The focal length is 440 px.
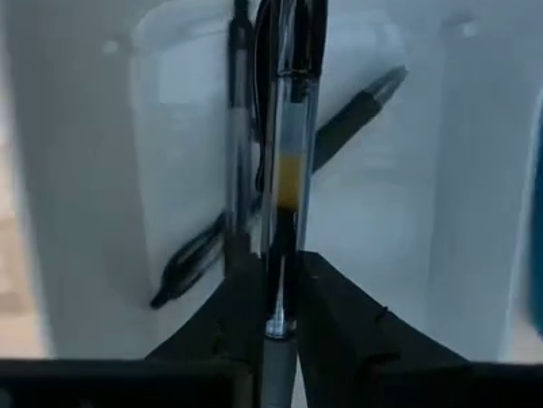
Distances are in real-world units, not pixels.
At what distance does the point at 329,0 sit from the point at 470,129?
75 millimetres

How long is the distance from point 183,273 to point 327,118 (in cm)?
9.1

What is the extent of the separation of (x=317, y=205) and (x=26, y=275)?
0.142 m

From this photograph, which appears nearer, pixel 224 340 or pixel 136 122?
pixel 224 340

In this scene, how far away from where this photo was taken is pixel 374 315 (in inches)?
2.94

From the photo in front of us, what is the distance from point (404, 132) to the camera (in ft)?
0.585

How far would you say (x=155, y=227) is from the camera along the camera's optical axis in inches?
7.47

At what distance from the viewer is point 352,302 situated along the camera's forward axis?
7.9 cm

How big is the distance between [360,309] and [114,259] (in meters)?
0.125

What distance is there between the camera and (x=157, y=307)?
19.9 cm

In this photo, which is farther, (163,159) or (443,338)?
(443,338)

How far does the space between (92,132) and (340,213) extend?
10.7cm

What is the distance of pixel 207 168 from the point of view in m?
0.183

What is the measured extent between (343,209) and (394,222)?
2.2 cm

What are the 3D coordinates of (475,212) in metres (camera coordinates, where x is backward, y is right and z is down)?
(-0.189, 0.085, 0.003)

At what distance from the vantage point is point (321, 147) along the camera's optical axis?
17.8cm

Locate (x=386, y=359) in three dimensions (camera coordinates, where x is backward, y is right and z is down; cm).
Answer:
(-6.1, 1.5, 2.1)

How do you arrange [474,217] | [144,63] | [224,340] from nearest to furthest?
[224,340] → [144,63] → [474,217]

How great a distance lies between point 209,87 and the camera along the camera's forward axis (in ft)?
0.569

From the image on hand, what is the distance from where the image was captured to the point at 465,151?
0.183m

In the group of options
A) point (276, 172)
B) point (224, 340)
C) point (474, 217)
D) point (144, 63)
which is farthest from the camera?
point (474, 217)

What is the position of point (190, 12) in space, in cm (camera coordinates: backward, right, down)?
(-16.4, -3.1, -7.3)

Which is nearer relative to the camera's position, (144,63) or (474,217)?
(144,63)
